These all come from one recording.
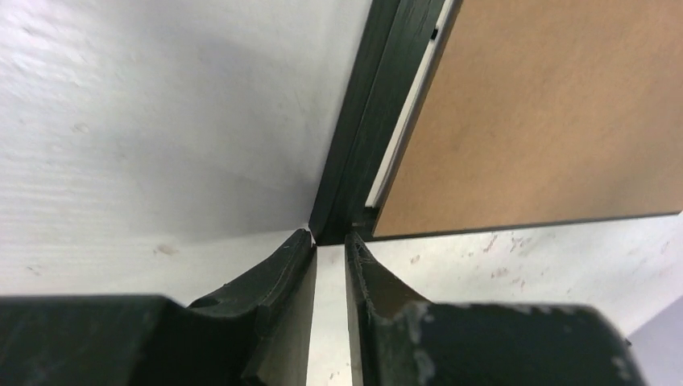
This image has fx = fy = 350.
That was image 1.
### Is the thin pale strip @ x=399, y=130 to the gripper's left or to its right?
Right, no doubt.

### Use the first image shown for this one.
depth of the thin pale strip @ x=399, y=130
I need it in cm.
13.4 centimeters.

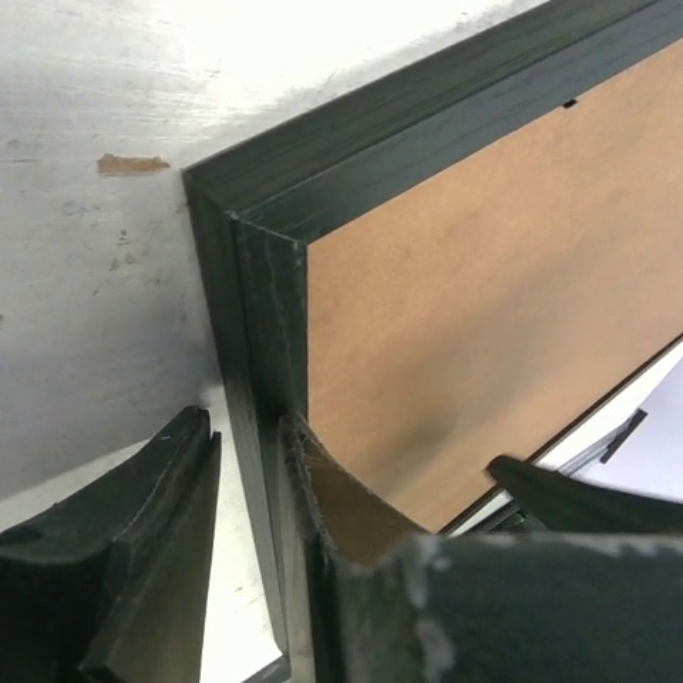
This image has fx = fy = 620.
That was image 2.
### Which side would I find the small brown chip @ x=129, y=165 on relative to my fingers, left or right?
Going by the photo, left.

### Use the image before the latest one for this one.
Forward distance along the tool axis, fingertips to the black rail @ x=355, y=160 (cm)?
1.5 centimeters along the approach axis.

